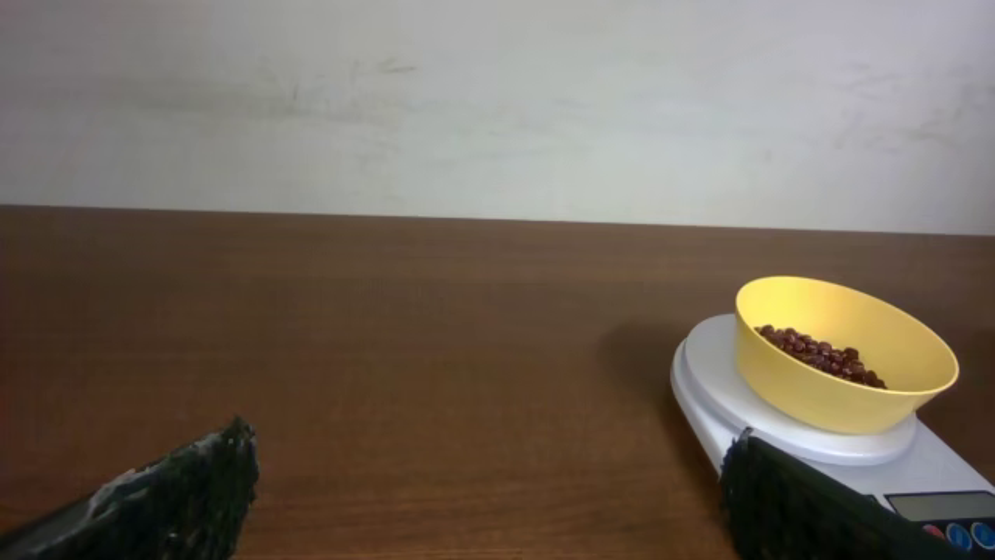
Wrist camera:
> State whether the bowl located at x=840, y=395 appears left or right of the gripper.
right
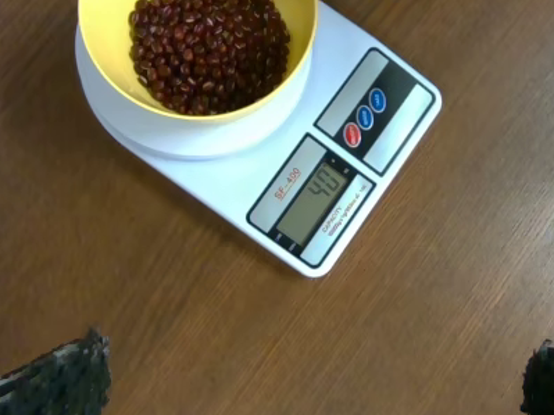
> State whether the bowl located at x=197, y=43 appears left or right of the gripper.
left
